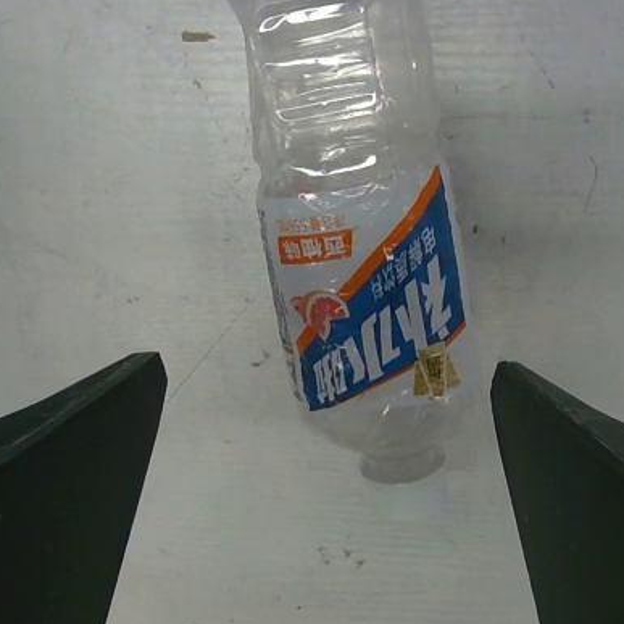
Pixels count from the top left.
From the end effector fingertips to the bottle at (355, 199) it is 5.7 centimeters.
